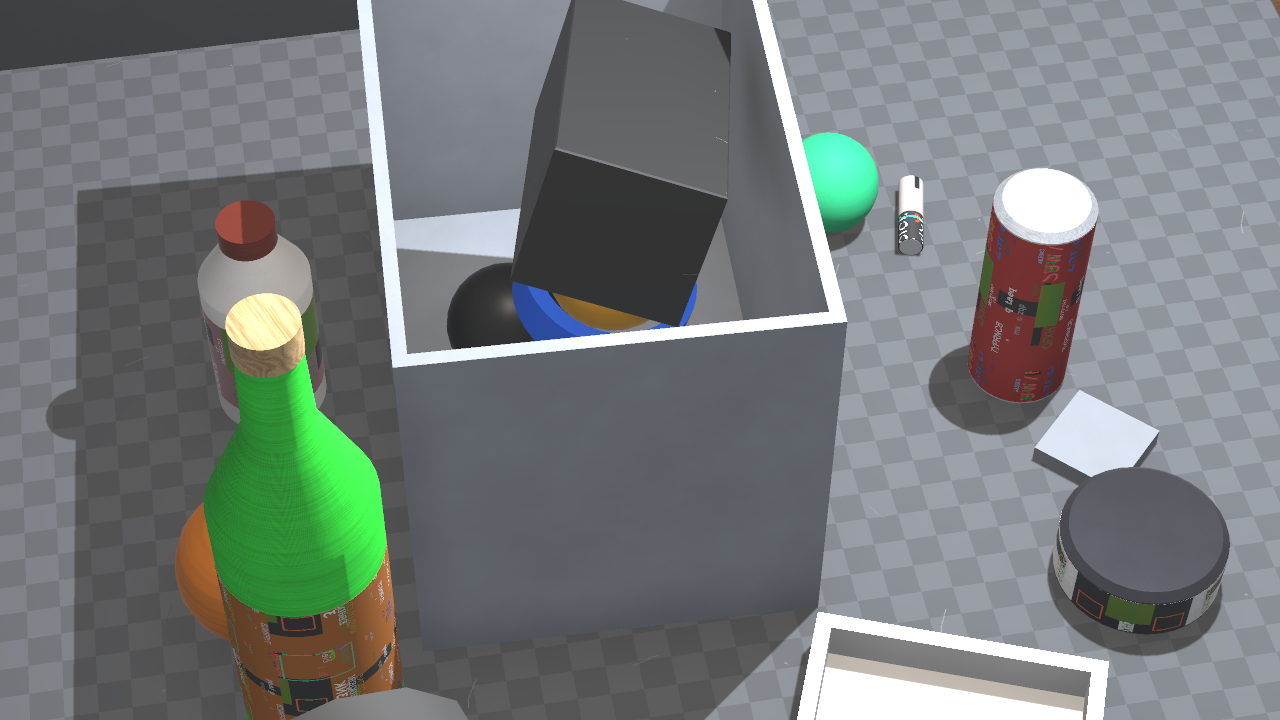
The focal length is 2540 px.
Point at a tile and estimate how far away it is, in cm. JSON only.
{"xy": [1094, 439], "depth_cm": 134.4}
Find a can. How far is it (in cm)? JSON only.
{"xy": [1031, 284], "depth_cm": 129.4}
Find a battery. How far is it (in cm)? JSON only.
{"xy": [910, 215], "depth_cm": 144.1}
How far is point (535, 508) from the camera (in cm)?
118.9
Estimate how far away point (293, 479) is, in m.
1.05
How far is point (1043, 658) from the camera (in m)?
1.24
